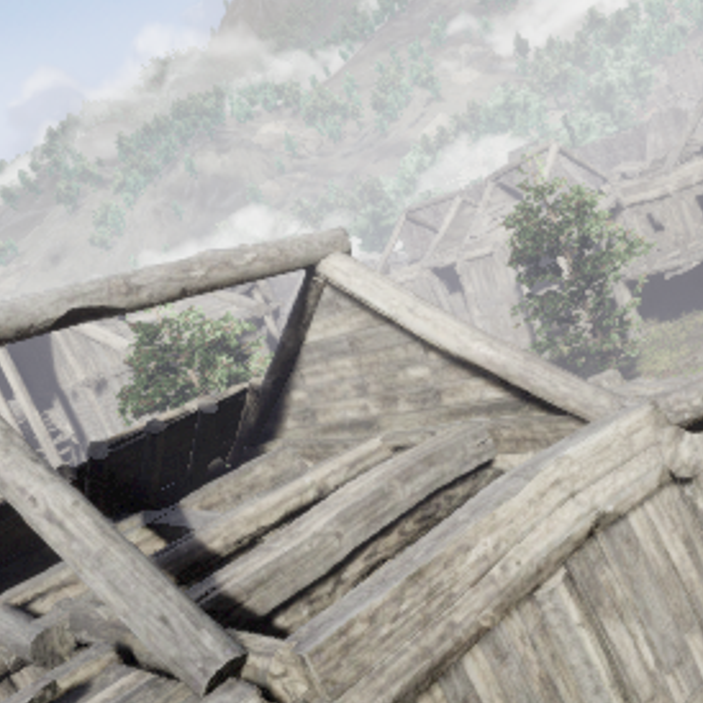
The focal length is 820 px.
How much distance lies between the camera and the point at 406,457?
9.28 m

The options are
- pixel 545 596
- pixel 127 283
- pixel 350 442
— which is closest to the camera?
pixel 545 596

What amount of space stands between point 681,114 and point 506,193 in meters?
19.4

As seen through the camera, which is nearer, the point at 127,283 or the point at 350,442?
the point at 127,283

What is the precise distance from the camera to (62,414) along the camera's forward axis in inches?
1446

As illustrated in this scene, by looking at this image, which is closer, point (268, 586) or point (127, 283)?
point (268, 586)

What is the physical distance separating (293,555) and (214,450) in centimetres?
682

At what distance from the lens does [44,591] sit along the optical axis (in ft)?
36.1

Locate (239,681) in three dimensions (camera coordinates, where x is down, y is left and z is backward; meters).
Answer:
(2.20, 0.70, -5.58)

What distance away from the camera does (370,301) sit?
10672 millimetres

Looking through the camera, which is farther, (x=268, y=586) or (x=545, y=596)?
(x=268, y=586)

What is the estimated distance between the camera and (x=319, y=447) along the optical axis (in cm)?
1271

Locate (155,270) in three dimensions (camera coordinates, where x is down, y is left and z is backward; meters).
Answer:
(-0.90, 2.15, -10.35)

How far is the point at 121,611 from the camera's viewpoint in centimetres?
637

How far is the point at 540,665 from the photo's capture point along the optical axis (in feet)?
21.6

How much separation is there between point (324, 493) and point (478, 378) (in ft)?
8.61

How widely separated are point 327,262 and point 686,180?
80.4ft

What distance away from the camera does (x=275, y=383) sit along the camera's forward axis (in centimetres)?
1320

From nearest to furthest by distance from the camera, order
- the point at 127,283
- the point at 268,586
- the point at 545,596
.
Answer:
1. the point at 545,596
2. the point at 268,586
3. the point at 127,283

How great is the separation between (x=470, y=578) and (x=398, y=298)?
4735 mm

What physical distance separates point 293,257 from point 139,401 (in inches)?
500

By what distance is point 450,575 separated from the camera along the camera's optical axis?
625cm

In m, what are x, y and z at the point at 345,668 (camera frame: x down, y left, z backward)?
(2.20, 0.02, -5.69)
